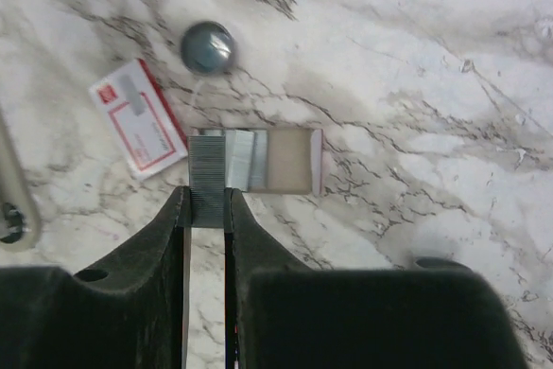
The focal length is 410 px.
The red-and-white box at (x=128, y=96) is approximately 0.039 metres in width.
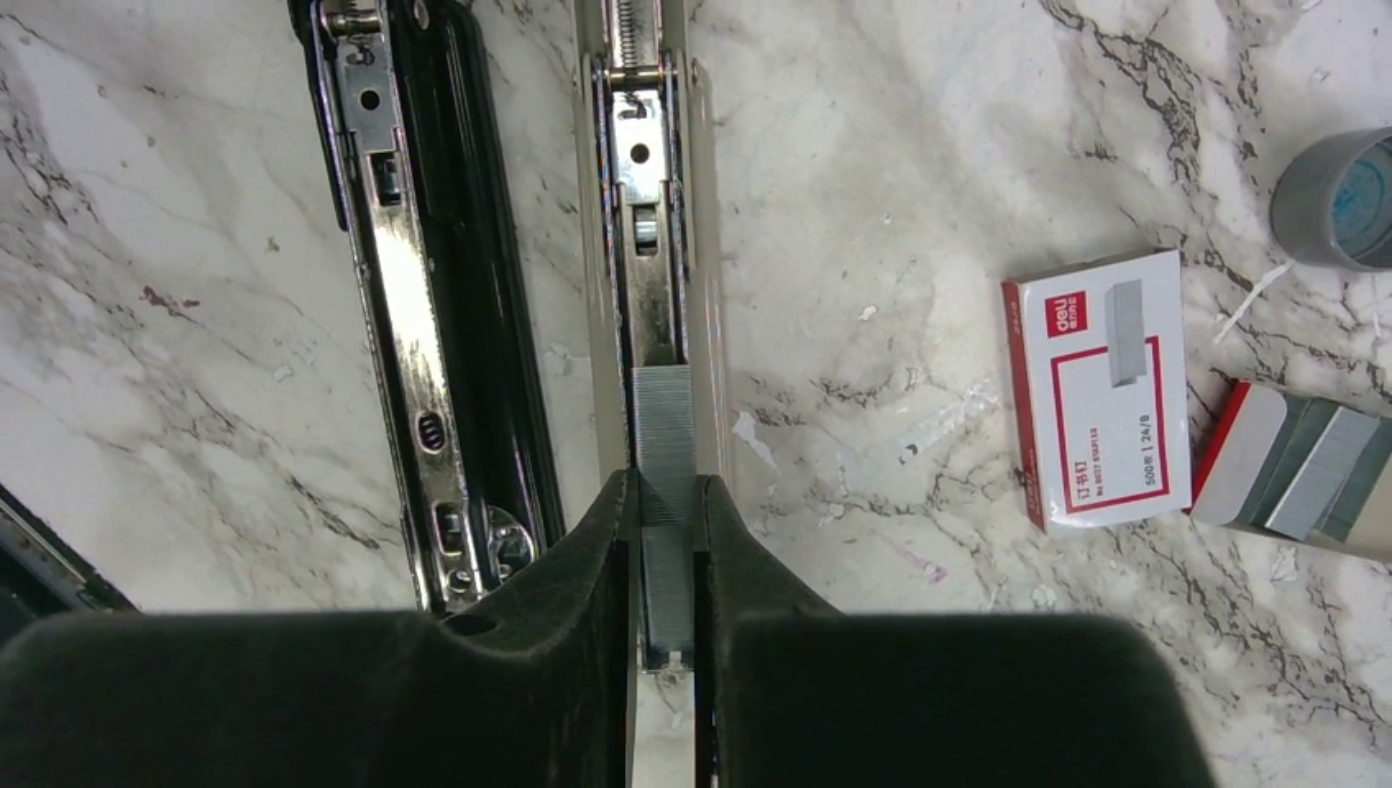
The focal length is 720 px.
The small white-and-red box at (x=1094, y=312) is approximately 0.041 metres in width.
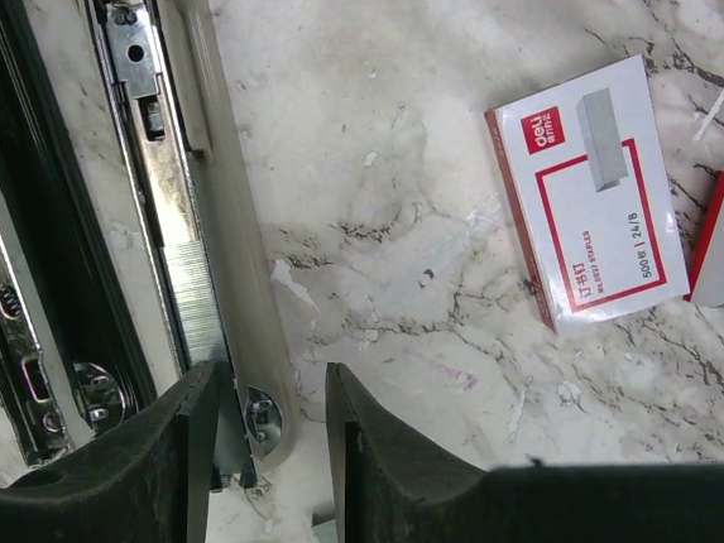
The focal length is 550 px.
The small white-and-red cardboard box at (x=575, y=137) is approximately 0.041 metres in width.
